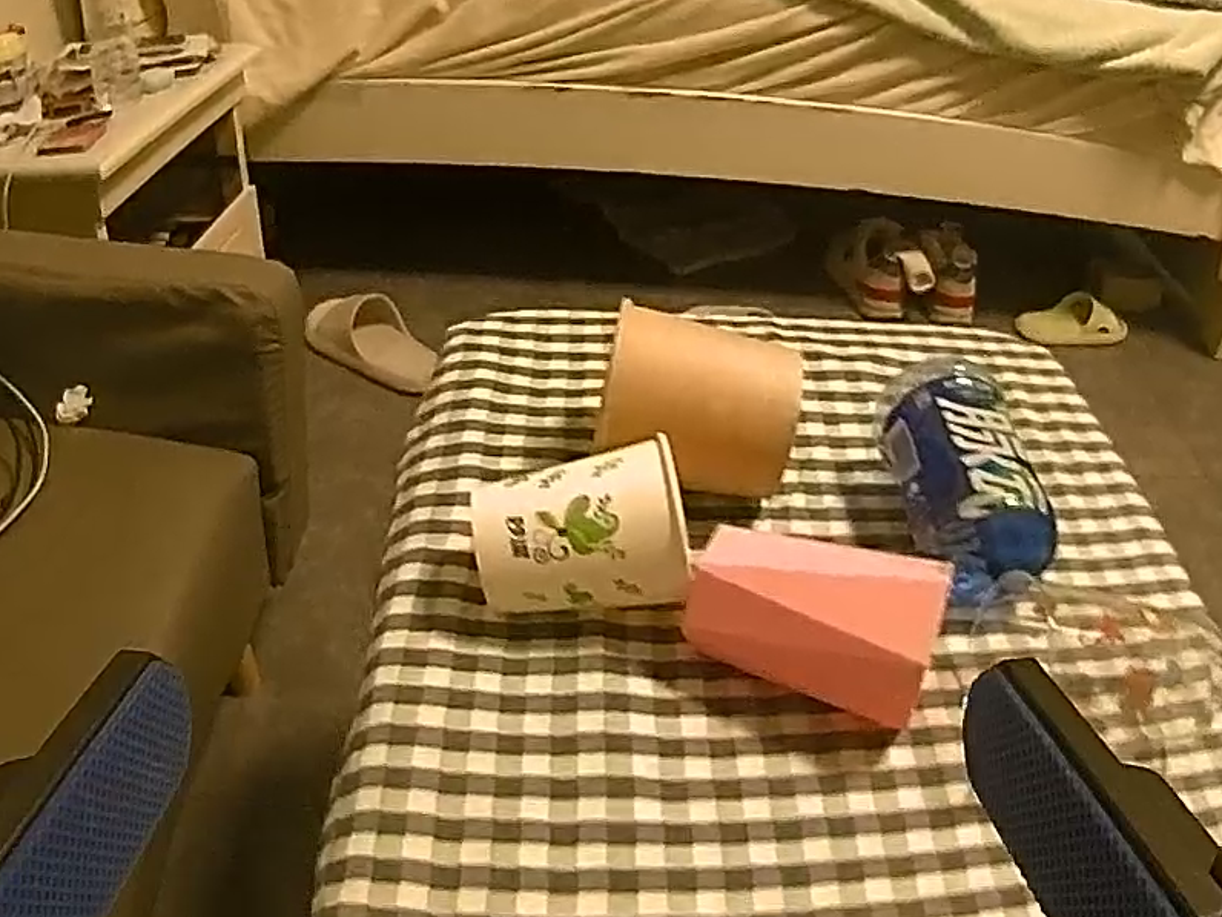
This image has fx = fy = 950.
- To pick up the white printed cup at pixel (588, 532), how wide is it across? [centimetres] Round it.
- 6 centimetres
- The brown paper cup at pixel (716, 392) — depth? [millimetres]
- 407 millimetres
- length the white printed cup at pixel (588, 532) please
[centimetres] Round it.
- 8 centimetres
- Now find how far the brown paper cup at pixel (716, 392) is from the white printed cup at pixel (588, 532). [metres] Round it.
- 0.09 metres
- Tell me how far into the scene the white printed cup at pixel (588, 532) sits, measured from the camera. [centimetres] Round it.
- 35 centimetres
